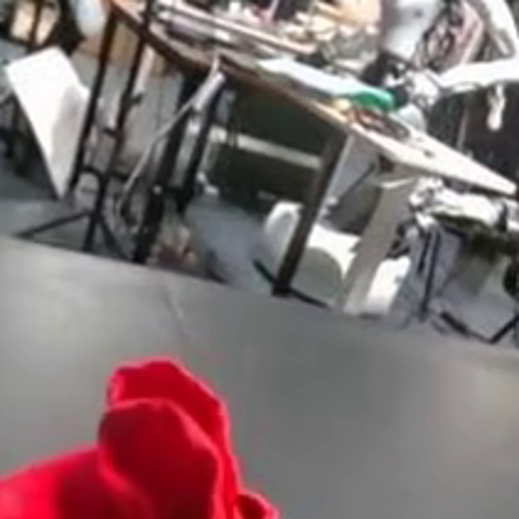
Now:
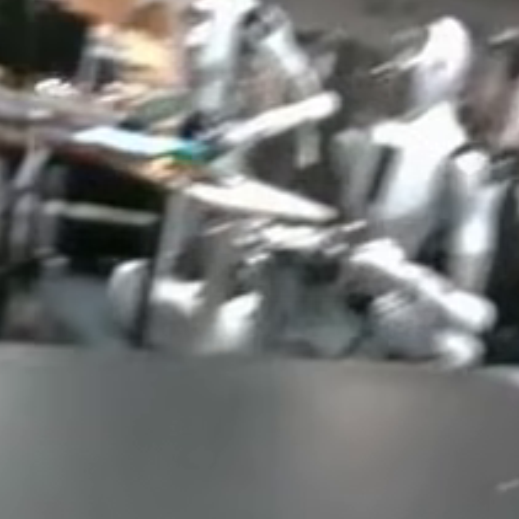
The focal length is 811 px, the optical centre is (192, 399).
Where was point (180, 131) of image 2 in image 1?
[364, 74]
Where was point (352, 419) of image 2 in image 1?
[511, 414]
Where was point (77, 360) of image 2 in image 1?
[228, 299]
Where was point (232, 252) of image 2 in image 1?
[406, 210]
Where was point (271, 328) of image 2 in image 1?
[422, 297]
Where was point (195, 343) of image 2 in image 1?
[343, 300]
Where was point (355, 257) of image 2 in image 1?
out of view
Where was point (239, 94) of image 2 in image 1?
[433, 43]
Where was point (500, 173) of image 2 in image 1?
out of view
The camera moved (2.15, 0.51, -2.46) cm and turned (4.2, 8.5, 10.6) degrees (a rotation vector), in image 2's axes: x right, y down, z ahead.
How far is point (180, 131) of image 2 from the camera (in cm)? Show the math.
Match in image 1: (364, 74)
Lens distortion: small
Corrected for the turn = (364, 74) rotated by (-4.2, -8.5, -10.6) degrees = (185, 131)
Shift in x = 185 - 180 = 5 px, too small to triangulate
Estimated depth ≈ 297.5 cm
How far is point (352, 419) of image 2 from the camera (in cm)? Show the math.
Match in image 1: (511, 414)
Lens distortion: small
Corrected for the turn = (511, 414) rotated by (-4.2, -8.5, -10.6) degrees = (383, 426)
Shift in x = 383 - 352 = 31 px
Pixels from centre = 383 - 192 = 191 px
Depth = (focal length · move right - pixels from centre · move ahead) / shift = (811 · 2.15 - 191 · (-2.46)) / 31 = (1743.65 - (-469.86)) / 31 = 2213.51 / 31 = 71.4 cm
